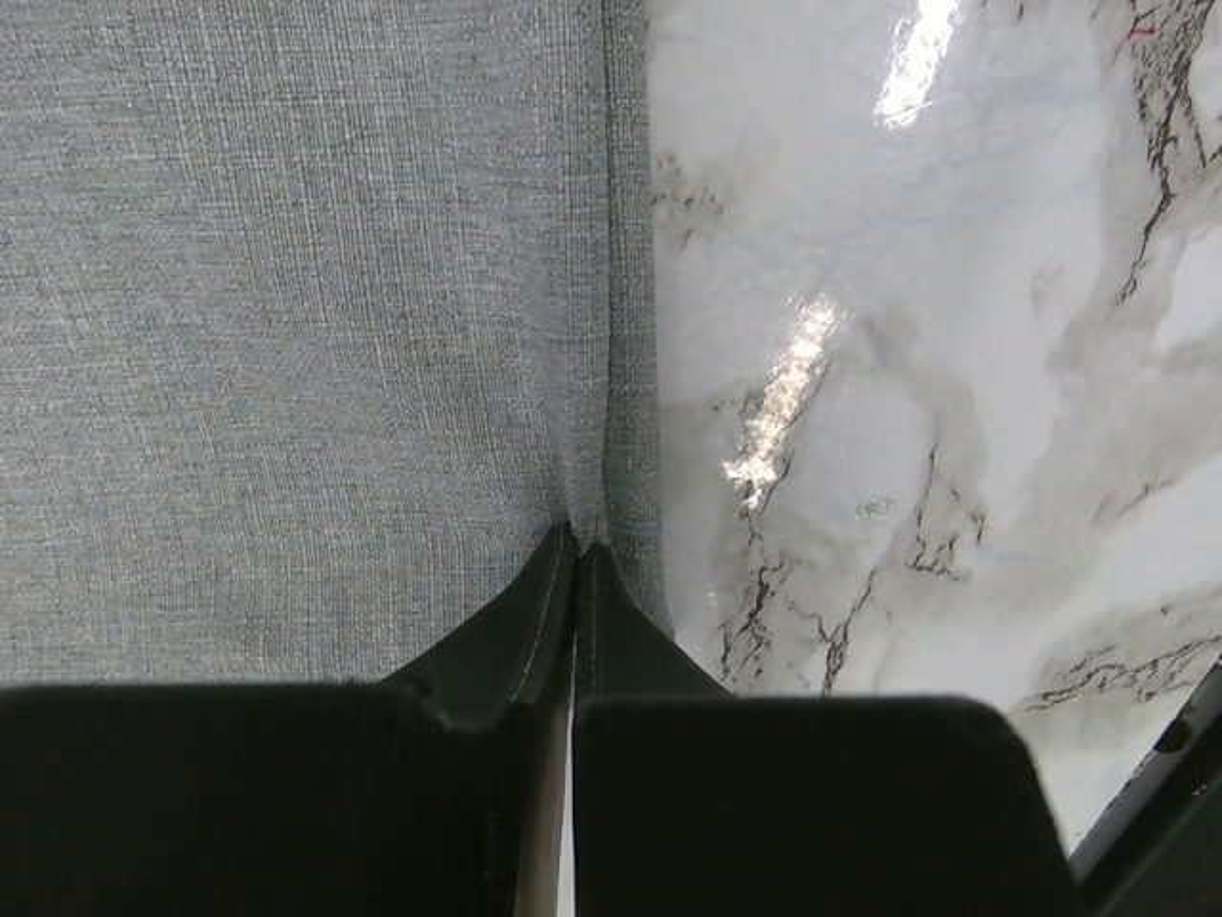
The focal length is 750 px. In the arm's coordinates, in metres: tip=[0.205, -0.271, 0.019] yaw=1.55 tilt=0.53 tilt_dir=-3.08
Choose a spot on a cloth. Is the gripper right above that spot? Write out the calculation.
Cloth: at (329, 281)
Where the gripper would land: (584, 557)
Offset right in the picture ≈ -0.043 m
Offset up in the picture ≈ 0.054 m
Picture right, in the arm's axes = (cos(yaw), sin(yaw)) = (cos(1.55), sin(1.55)) = (0.021, 1.000)
Picture up, in the arm's axes = (-sin(yaw), cos(yaw)) = (-1.000, 0.021)
Move = offset right × picture right + offset up × picture up = -0.043 × (0.021, 1.000) + 0.054 × (-1.000, 0.021) = (-0.055, -0.042) m
Goal = tip + move = (0.205, -0.271) + (-0.055, -0.042) = (0.150, -0.313) m
Length of the move = √((-0.055)² + (-0.042)²) = 0.069 m
Lined up (within 0.02 m)? 0.069 ≥ 0.02, so no
